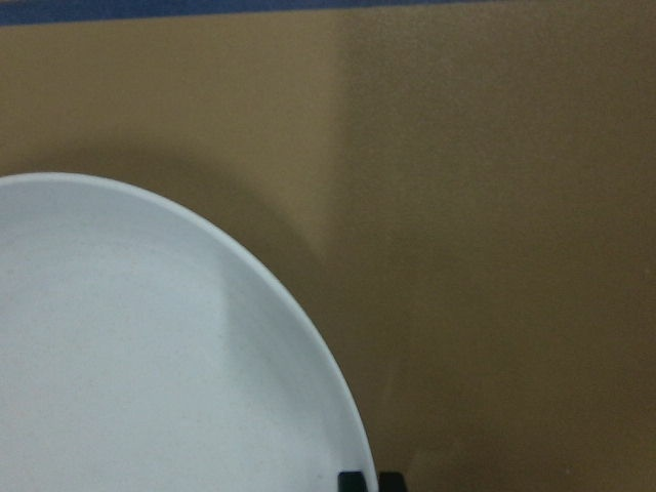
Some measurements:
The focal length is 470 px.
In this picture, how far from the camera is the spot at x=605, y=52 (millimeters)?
157mm.
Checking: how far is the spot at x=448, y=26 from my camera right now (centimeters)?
17cm.
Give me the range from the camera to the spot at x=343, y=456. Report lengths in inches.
6in.
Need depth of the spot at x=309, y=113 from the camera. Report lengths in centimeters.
17cm.
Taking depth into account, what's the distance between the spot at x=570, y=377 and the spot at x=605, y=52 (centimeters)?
11cm.
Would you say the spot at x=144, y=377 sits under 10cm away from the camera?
No.
